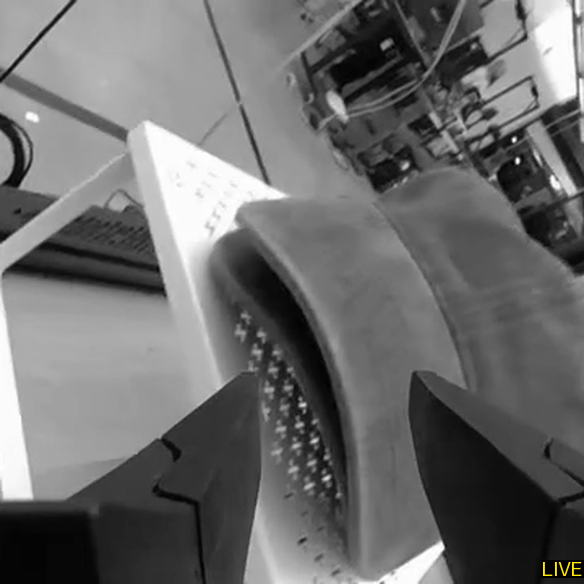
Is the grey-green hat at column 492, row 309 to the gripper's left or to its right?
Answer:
Right
